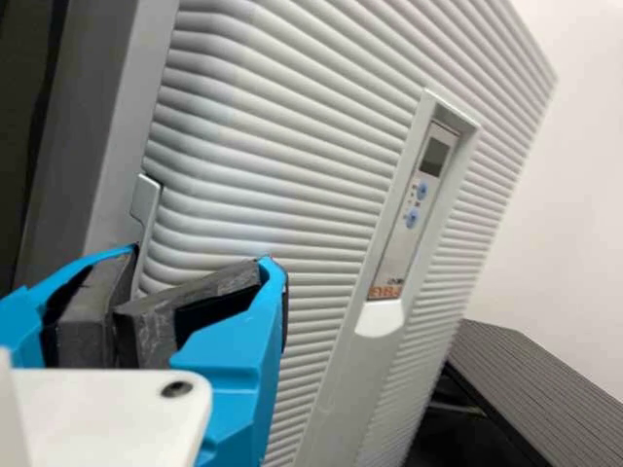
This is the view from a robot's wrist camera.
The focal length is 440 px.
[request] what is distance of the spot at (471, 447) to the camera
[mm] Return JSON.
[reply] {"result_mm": 544}
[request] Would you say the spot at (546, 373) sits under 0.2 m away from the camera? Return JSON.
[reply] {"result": false}
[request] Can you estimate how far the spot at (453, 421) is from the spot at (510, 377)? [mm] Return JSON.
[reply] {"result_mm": 163}
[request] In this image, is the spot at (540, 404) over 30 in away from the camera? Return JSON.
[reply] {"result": false}
